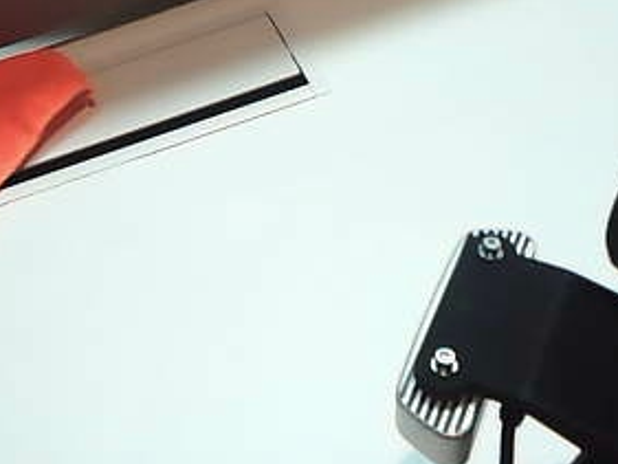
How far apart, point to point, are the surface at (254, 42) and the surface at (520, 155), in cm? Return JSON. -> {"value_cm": 21.9}
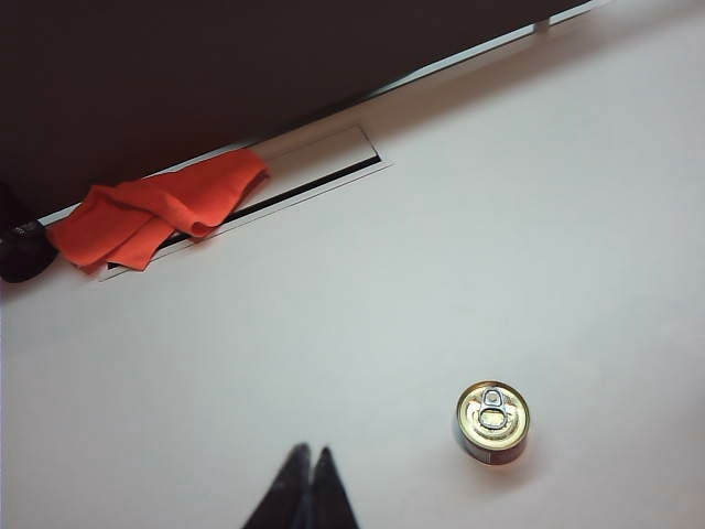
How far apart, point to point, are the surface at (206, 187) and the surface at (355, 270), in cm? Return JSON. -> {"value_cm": 25.7}
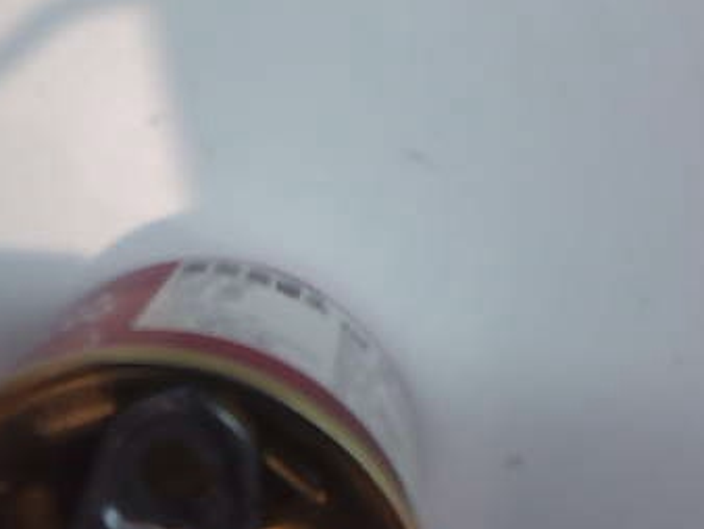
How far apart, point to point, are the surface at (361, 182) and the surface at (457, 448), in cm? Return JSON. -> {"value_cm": 3.8}
